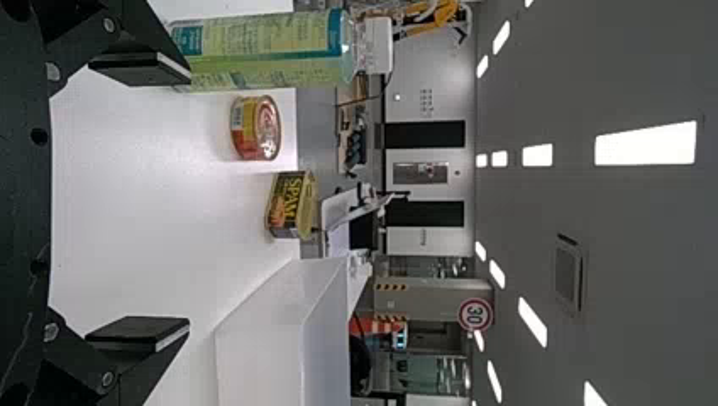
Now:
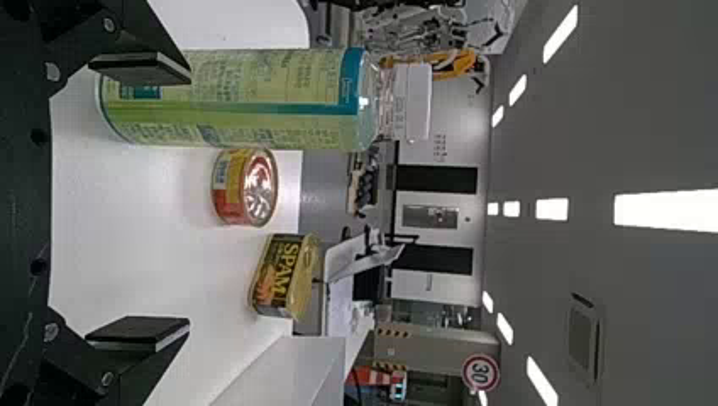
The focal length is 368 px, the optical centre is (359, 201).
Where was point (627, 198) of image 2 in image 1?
[607, 138]
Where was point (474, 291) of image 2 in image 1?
[467, 242]
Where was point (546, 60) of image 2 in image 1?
[528, 4]
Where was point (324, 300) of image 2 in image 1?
[323, 247]
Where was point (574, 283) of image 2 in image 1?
[559, 224]
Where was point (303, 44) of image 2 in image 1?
[289, 8]
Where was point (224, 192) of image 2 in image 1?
[241, 131]
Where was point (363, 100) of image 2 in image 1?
[344, 46]
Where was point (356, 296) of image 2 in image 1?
[353, 244]
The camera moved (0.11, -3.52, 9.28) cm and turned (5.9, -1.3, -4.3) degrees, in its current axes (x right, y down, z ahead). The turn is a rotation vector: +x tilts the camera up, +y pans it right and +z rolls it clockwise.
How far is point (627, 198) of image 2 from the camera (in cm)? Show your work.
In image 1: (607, 138)
Lens distortion: small
Without the rotation = (607, 138) rotated by (-5.9, 1.3, 4.3) degrees = (619, 195)
Shift in x = 619 − 627 = -8 px, too small to triangulate
Depth ≈ 309.0 cm
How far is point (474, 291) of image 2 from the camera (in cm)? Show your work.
In image 1: (467, 242)
Lens distortion: small
Without the rotation = (467, 242) rotated by (-5.9, 1.3, 4.3) degrees = (473, 290)
Shift in x = 473 − 474 = -1 px, too small to triangulate
Depth ≈ 937.7 cm
